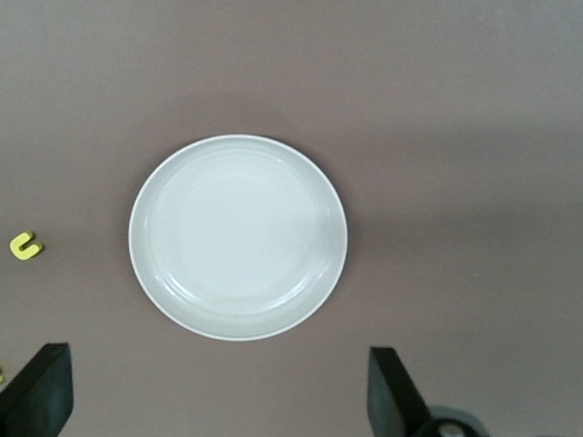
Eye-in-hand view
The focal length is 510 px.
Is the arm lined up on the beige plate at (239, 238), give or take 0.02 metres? no
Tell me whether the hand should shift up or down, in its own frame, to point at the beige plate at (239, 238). You'd move down.
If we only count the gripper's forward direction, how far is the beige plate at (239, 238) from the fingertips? 0.313 metres from the fingertips.
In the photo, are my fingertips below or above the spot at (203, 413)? The fingertips appear above the spot at (203, 413) in the photo.
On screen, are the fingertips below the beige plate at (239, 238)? Yes.
